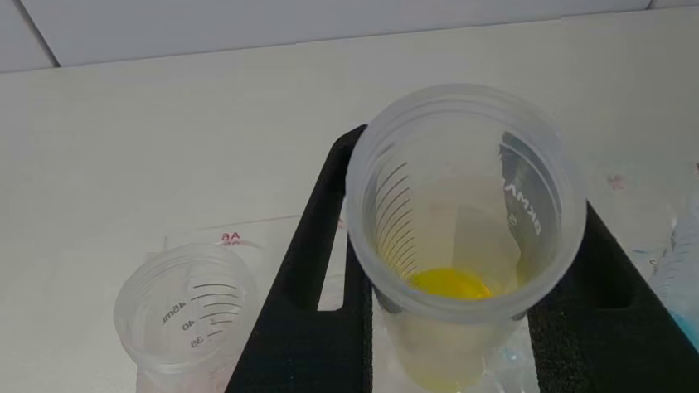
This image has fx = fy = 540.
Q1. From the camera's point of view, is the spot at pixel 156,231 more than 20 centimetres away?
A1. yes

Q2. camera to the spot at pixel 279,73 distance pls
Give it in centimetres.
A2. 34.9 centimetres.

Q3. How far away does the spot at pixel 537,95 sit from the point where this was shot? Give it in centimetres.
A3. Looks like 33.3 centimetres.

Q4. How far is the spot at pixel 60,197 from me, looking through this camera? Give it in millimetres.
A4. The spot at pixel 60,197 sits about 303 millimetres away.

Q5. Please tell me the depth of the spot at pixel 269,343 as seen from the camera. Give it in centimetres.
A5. About 7.6 centimetres from the camera.

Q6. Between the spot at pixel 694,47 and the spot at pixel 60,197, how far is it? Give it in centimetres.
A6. Straight line: 41.9 centimetres.

